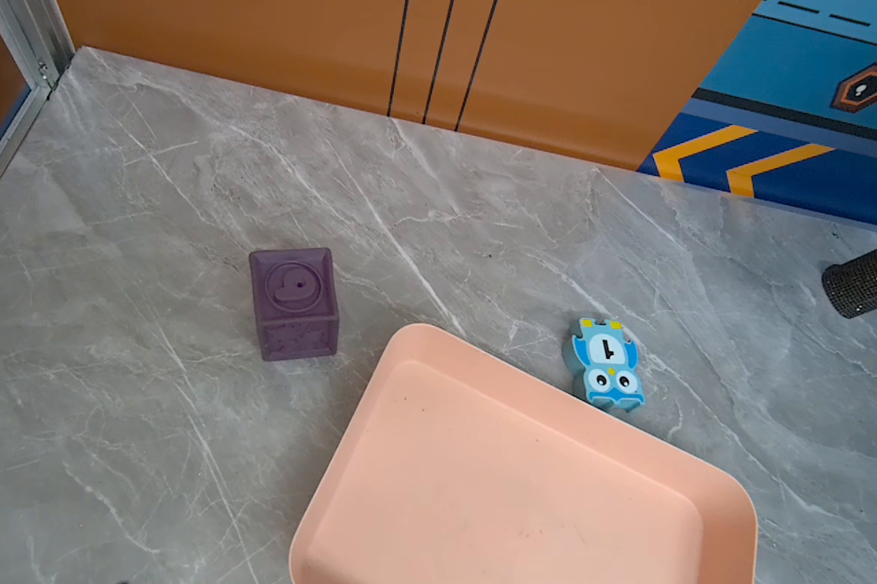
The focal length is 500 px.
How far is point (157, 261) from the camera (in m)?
0.389
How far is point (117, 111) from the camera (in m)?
0.445
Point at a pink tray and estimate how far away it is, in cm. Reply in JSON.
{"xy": [500, 525], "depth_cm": 34.3}
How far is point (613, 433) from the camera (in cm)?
35.5
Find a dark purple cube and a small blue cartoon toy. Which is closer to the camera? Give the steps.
Dark purple cube: pixel (295, 300), depth ≈ 33.5 cm
Small blue cartoon toy: pixel (599, 351), depth ≈ 39.2 cm
Depths: 33.5 < 39.2
Closer to the camera: dark purple cube
